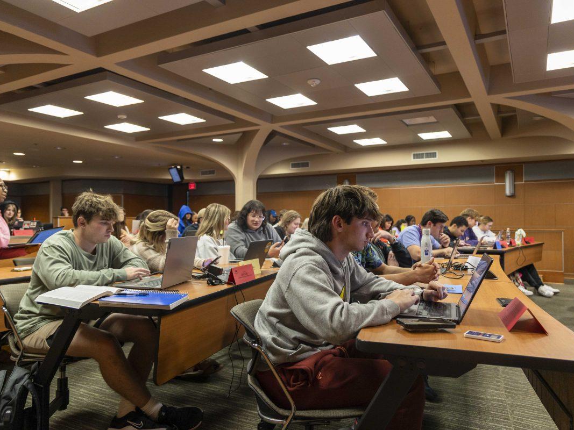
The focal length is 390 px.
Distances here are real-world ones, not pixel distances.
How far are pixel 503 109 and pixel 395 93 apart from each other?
297cm

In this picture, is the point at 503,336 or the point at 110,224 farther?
the point at 110,224

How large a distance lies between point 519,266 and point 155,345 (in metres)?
5.81

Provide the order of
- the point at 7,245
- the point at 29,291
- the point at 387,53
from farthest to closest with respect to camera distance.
the point at 387,53
the point at 7,245
the point at 29,291

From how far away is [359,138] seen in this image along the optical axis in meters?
8.70

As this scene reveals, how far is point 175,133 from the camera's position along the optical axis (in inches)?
318

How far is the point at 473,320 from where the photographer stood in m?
1.42

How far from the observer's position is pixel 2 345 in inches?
124

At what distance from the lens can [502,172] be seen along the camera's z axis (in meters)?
9.29

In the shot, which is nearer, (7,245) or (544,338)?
(544,338)

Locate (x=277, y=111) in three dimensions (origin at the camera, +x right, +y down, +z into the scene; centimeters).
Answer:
(-16, -174, 664)

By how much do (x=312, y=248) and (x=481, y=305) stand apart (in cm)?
83

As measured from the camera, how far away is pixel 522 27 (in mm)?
3724

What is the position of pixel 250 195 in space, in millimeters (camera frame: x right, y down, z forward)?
(-867, -466, 9365)

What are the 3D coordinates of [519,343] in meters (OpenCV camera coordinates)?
(0.69, 0.38, 1.15)

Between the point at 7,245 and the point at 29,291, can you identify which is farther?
the point at 7,245

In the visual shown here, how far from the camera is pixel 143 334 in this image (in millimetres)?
2077

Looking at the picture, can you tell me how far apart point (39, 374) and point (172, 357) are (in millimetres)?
567

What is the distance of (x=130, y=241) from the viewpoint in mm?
3108

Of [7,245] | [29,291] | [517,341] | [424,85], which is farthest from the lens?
[424,85]

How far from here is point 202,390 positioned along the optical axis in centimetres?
257

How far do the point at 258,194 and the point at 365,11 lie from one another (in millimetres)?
9437

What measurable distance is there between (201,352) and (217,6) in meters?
3.08
